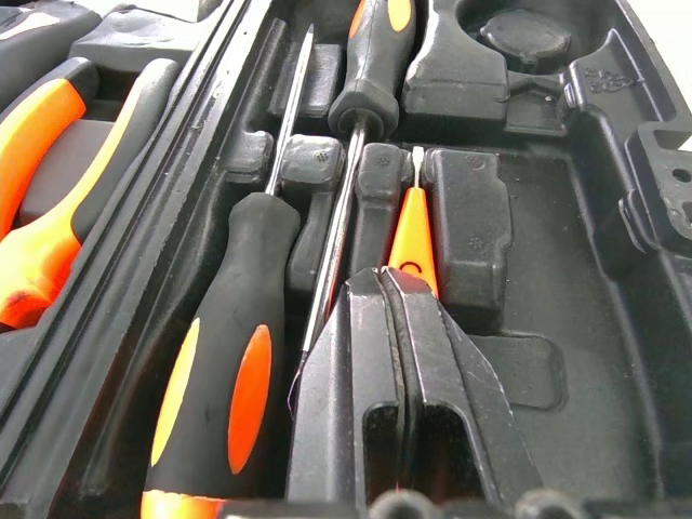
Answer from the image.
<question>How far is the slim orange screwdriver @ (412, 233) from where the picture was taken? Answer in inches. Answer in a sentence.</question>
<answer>The slim orange screwdriver @ (412, 233) has a depth from the camera of 4.4 inches.</answer>
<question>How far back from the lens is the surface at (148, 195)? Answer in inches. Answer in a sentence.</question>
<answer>Along the camera's viewing axis, the surface at (148, 195) is 4.5 inches out.</answer>
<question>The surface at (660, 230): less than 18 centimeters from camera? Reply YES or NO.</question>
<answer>YES</answer>
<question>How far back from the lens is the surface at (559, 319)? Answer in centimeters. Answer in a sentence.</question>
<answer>The range from the camera to the surface at (559, 319) is 11.4 centimeters.</answer>
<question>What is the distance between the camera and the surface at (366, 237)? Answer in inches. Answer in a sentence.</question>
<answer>The range from the camera to the surface at (366, 237) is 4.5 inches.</answer>
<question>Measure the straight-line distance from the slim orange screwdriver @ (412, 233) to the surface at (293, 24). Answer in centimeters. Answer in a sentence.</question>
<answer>A string stretched from the slim orange screwdriver @ (412, 233) to the surface at (293, 24) would measure 11.8 centimeters.</answer>
